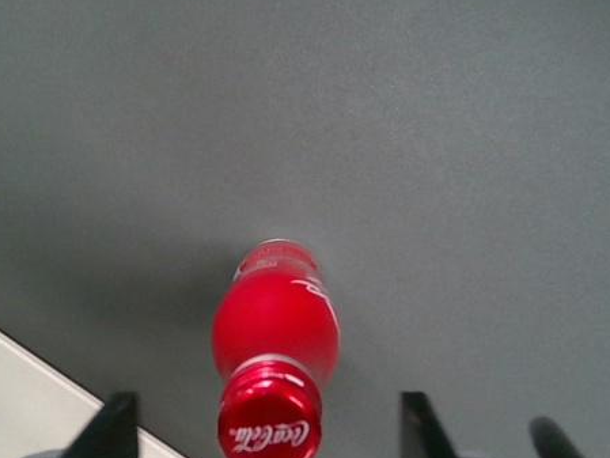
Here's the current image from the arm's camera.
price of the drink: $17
> Do you think pixel <227, 430> or pixel <387, 358> is closer to the camera?
pixel <227, 430>
> How far back from the lens is pixel <136, 367> (cm)?
30.4 cm
> I want the depth gap: how far behind the coke bottle at <275, 332> is pixel <588, 121> (cm)?
13.7 cm
> Estimate depth: pixel <64, 359>. In cm, please.
30.1 cm
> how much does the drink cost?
the drink costs $17.
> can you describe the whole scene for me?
a red bottle with white lettering sits on a smooth grey surface, with its cap end toward the camera. dark, out-of-focus gripper parts poke in along the bottom edge, and there's a pale off-white area in the bottom left corner. the rest of the grey surface is empty.
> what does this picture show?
it shows a red coca-cola bottle on a plain grey surface, with dark, blurry gripper parts along the bottom edge.
